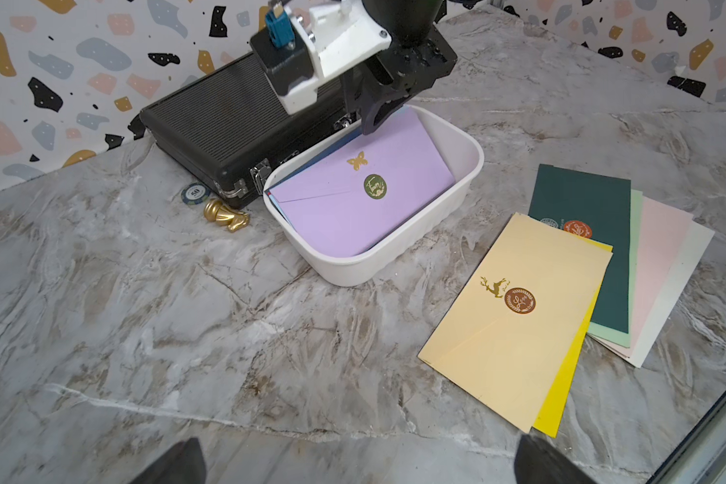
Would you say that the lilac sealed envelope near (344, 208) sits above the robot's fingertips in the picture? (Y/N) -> Y.
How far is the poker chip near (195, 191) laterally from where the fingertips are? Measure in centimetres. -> 22.2 centimeters left.
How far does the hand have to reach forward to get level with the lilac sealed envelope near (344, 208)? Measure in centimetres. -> 28.9 centimeters.
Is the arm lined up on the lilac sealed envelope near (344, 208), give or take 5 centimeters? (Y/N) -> Y.
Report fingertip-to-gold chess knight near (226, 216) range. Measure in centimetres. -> 36.9 centimeters.
